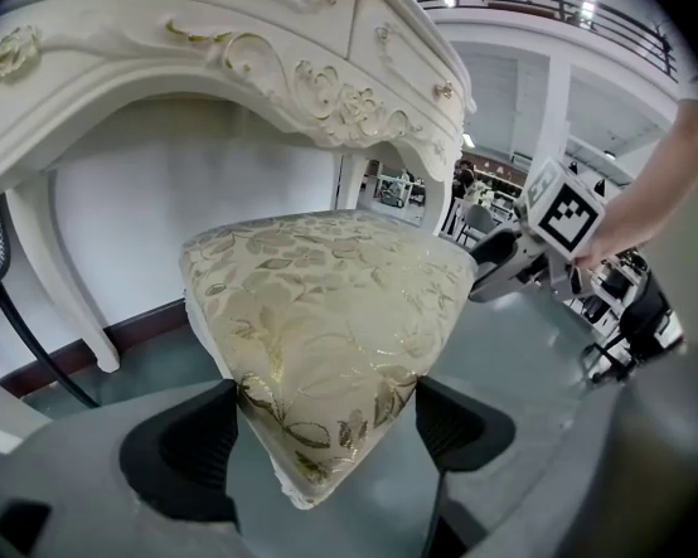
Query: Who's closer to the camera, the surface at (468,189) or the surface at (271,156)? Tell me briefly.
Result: The surface at (271,156) is closer to the camera.
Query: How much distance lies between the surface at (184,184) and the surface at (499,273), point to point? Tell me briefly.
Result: Looks like 0.636 meters.
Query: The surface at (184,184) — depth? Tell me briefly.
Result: I'd say 0.338 meters.
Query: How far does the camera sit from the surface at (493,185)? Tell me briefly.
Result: About 5.051 meters.
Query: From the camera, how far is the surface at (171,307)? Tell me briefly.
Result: Somewhere near 0.435 meters.
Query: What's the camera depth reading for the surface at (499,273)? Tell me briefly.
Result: 0.204 meters.
